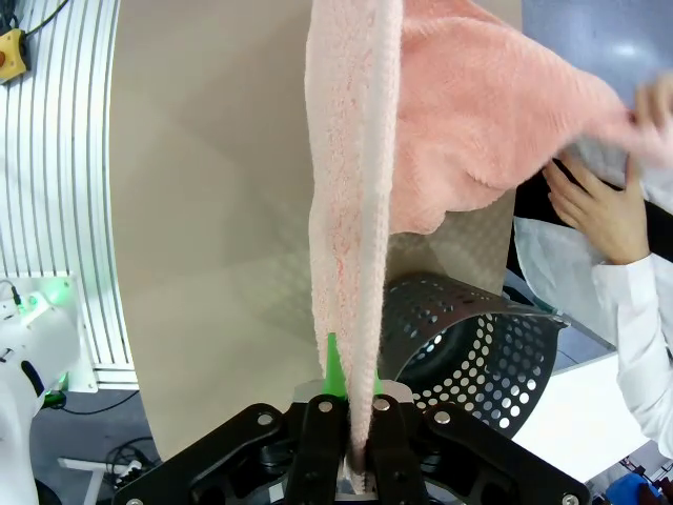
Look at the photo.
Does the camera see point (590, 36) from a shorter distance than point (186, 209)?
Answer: No
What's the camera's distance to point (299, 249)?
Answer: Roughly 50 centimetres
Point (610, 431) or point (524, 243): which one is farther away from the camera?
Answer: Point (610, 431)
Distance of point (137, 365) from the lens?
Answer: Roughly 49 centimetres
